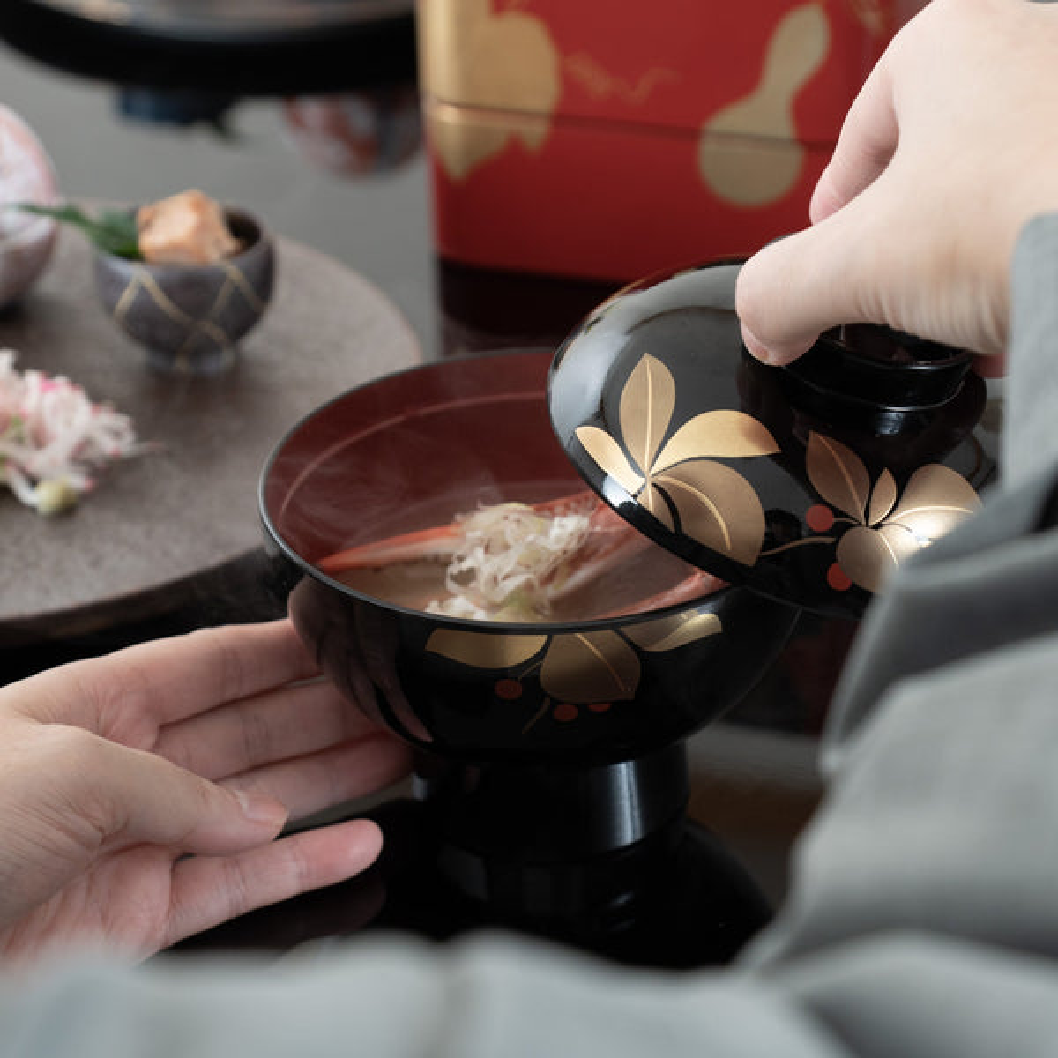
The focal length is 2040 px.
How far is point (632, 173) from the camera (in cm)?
72.9
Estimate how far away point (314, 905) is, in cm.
49.8
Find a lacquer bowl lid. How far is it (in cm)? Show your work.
Location: (771, 439)
Opposite edges: (552, 376), (979, 503)
Apparent size = sqrt((979 - 552)^2 + (503 - 376)^2) = 445 px
True size ≈ 9.9 cm
Distance from the camera = focal length * true size / apparent size = 2040 * 9.9 / 445 = 45.4 cm
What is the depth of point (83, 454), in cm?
64.5
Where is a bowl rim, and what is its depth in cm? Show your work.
Location: (445, 618)
Opposite edges: (272, 448), (716, 607)
Apparent size = sqrt((716 - 272)^2 + (607 - 448)^2) = 472 px
True size ≈ 10.5 cm
Distance from the camera = focal length * true size / apparent size = 2040 * 10.5 / 472 = 45.4 cm
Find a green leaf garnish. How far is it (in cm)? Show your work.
Location: (96, 228)
Opposite edges: (18, 203), (138, 242)
Apparent size = sqrt((138 - 18)^2 + (242 - 203)^2) = 126 px
True size ≈ 4.3 cm
Distance from the camera = focal length * true size / apparent size = 2040 * 4.3 / 126 = 69.6 cm
